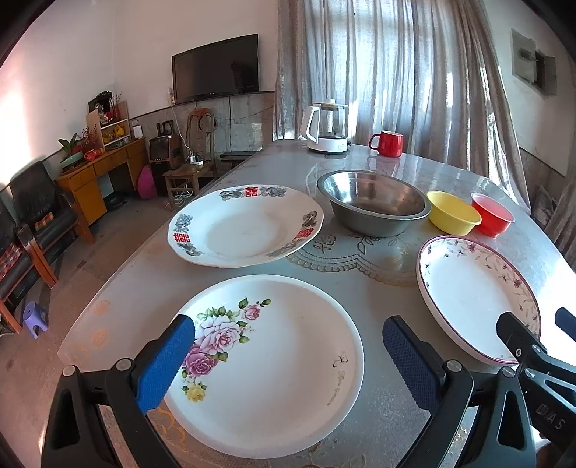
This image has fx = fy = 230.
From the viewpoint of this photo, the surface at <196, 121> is 198.9cm away.
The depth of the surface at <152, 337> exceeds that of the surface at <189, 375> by 3.1cm.
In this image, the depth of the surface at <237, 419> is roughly 11.3cm.
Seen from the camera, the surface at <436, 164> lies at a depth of 71.1cm.
